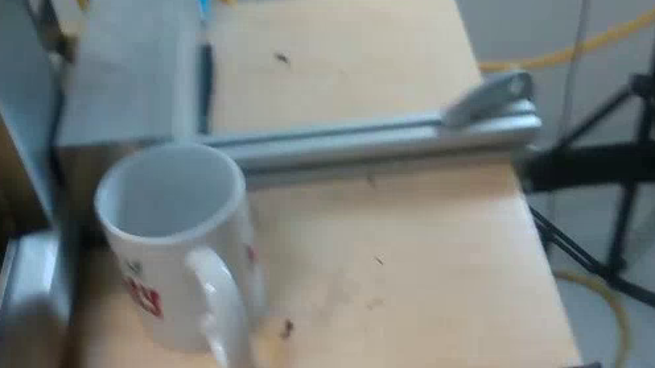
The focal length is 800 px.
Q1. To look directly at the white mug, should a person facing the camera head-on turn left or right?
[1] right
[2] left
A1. [1] right

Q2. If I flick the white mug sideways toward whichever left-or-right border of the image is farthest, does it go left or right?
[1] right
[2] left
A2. [1] right

